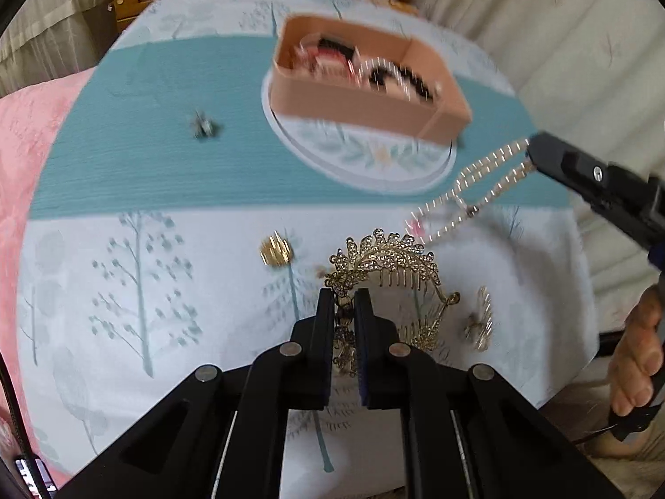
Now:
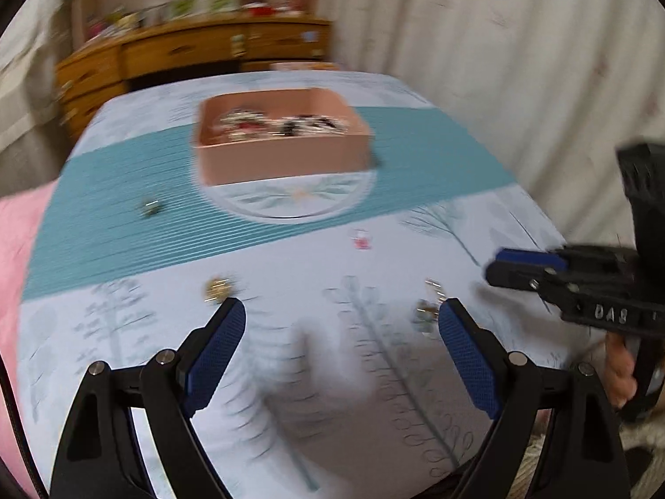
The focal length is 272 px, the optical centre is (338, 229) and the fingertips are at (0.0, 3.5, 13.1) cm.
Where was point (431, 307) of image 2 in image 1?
[480, 321]
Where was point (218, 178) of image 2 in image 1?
[290, 110]
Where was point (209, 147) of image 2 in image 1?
[294, 74]
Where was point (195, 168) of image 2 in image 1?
[261, 89]
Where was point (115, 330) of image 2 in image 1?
[142, 276]
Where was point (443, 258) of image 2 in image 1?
[498, 270]
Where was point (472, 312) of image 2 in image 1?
[505, 333]
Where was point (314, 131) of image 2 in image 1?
[404, 85]
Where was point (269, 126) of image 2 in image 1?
[358, 65]
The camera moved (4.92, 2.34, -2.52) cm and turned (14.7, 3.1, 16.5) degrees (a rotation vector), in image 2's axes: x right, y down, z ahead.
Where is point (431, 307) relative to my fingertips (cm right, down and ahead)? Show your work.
Match in image 1: (480, 321)
Lens distortion: too large to triangulate
Depth by eye ≈ 20.2 cm
Right of the camera ≈ 7.4 cm
Down from the camera ≈ 6.2 cm
From the fingertips = (right, down, depth) - fingertips = (7.4, 6.2, 20.2) - (0.0, 3.5, 13.1) = (7.4, 2.7, 7.1) cm
If I closed now, would that point be between the fingertips? no
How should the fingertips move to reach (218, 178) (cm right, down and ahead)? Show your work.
Match in image 1: (290, 110)
Lens distortion: too large to triangulate
Depth by eye ≈ 24.2 cm
Right of the camera ≈ -11.7 cm
Down from the camera ≈ -4.9 cm
From the fingertips = (right, down, depth) - fingertips = (-11.7, -4.9, 24.2) - (0.0, 3.5, 13.1) = (-11.7, -8.4, 11.1) cm
If I closed now, would that point be between the fingertips? no
